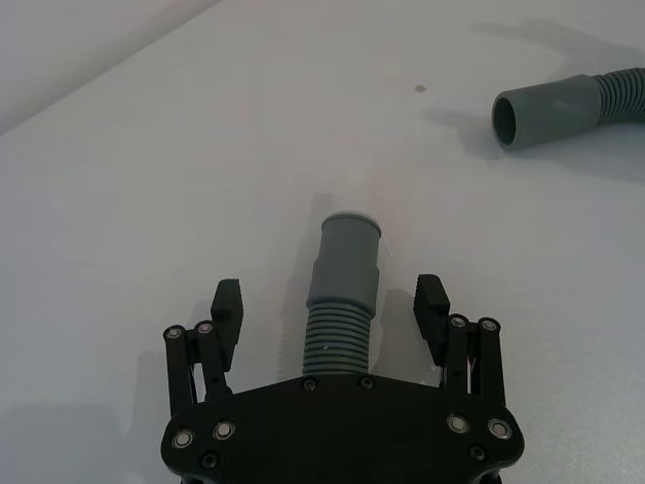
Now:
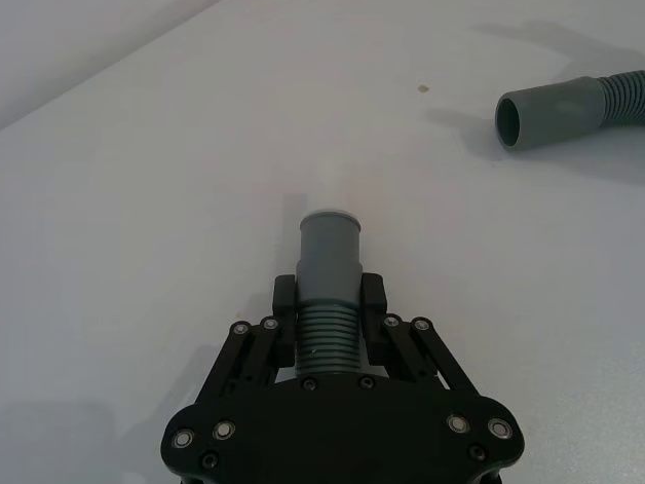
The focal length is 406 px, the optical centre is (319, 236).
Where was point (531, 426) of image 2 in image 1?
[531, 425]
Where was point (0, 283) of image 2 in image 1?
[4, 287]
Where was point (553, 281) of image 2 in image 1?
[551, 278]
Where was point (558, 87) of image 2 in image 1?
[554, 86]
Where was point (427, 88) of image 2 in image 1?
[424, 88]
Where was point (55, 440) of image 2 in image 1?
[59, 442]
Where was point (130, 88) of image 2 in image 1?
[131, 93]
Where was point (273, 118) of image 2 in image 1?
[272, 121]
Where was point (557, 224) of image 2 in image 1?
[555, 222]
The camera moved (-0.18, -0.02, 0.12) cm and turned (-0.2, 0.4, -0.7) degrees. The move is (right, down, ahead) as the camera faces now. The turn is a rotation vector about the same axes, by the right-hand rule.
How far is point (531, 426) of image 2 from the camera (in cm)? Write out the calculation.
In image 1: (531, 425)
Lens distortion: small
With the camera's turn undone = (531, 425) rotated by (0.2, -0.4, 0.7) degrees = (525, 425)
Disparity in x = 525 - 531 = -6 px, too small to triangulate
Estimated depth ≈ 13.6 cm
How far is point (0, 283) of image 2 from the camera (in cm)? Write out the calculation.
In image 1: (4, 287)
Lens distortion: small
With the camera's turn undone = (4, 287) rotated by (0.2, -0.4, 0.7) degrees = (-1, 282)
Disparity in x = -1 - 0 = -1 px, too small to triangulate
Estimated depth ≈ 18.9 cm
